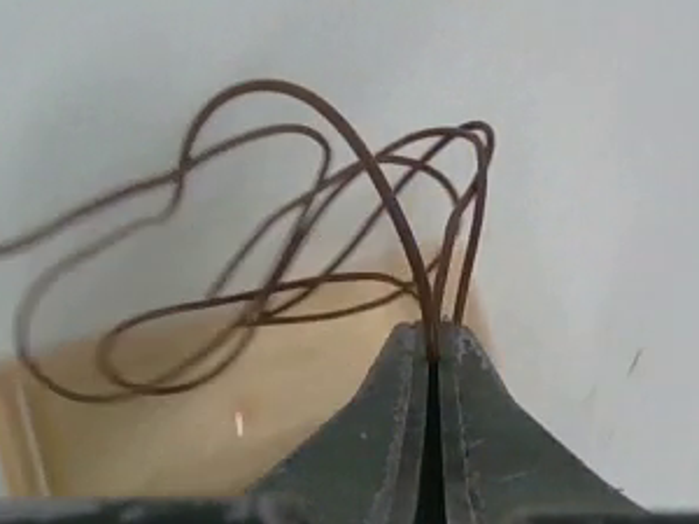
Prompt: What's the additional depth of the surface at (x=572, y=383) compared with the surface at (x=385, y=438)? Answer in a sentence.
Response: The distance from the camera to the surface at (x=572, y=383) exceeds that to the surface at (x=385, y=438) by 30.5 centimetres.

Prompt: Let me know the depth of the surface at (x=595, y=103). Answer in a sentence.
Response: Seen from the camera, the surface at (x=595, y=103) lies at a depth of 42.0 centimetres.

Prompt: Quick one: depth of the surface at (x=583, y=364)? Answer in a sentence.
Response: As far as I can tell, the surface at (x=583, y=364) is 40.3 centimetres from the camera.

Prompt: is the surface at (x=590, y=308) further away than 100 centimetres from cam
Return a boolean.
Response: false

